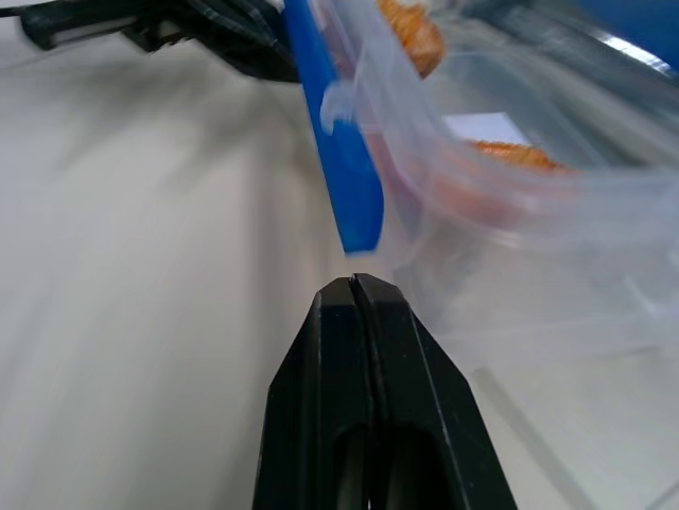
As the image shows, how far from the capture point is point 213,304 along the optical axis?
0.489 ft

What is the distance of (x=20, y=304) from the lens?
144 millimetres

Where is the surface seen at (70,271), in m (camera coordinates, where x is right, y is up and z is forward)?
(-0.097, -0.007, 0.154)

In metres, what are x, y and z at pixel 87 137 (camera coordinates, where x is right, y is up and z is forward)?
(-0.119, 0.056, 0.202)

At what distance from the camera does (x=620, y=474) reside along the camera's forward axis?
116 millimetres

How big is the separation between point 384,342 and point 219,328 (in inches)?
3.58

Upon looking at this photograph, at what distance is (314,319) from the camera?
0.07 metres

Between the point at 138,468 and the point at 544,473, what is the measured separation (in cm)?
11.2

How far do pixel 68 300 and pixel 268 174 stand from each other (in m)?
0.10

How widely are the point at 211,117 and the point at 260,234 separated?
8.3 cm

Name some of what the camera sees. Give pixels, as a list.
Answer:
- clip (337, 139)

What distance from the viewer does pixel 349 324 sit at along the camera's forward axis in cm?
7.0

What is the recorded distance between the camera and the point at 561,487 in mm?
113

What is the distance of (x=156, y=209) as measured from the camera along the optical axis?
0.18 metres

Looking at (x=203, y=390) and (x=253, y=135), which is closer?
(x=203, y=390)

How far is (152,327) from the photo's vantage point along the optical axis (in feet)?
0.46

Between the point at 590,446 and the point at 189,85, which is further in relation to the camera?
the point at 189,85

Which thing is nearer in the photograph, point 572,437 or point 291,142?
point 572,437
